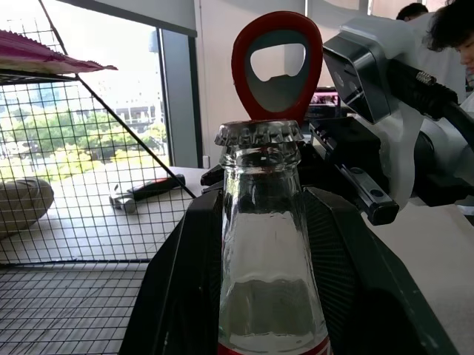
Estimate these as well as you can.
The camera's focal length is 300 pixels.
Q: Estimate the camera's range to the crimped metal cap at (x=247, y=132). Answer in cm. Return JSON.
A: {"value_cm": 9.0}
